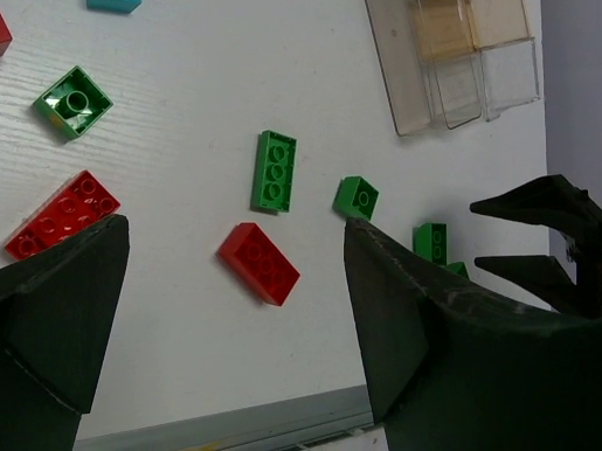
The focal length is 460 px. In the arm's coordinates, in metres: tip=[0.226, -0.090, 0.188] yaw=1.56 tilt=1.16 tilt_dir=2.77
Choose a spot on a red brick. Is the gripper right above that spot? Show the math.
Red brick: at (260, 262)
Going straight down, the gripper lands at: (64, 233)
Gap right in the image ≈ 0.138 m
Gap up in the image ≈ -0.020 m
Image right, in the arm's axes = (cos(yaw), sin(yaw)) = (cos(1.56), sin(1.56)) = (0.011, 1.000)
Image up, in the arm's axes = (-sin(yaw), cos(yaw)) = (-1.000, 0.011)
Move = gap right × image right + gap up × image up = 0.138 × (0.011, 1.000) + (-0.020) × (-1.000, 0.011) = (0.022, 0.138) m
Target = tip + move = (0.226, -0.090) + (0.022, 0.138) = (0.248, 0.048) m
Length of the move = √(0.022² + 0.138²) = 0.140 m
Lined up (within 0.02 m)? 0.140 ≥ 0.02, so no
